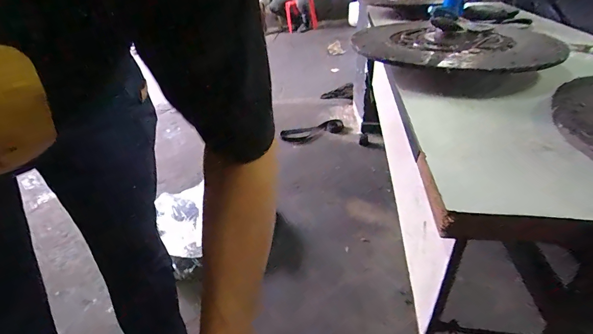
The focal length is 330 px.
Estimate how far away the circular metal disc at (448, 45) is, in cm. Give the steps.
Opposite edges: (351, 41), (570, 51)
Physical size: about 47.3 cm
Size in pixels = sqrt((570 - 351)^2 + (51 - 41)^2) = 219 px
Depth = focal length * physical size / size in pixels = 330 * 47.3 / 219 = 71.3 cm
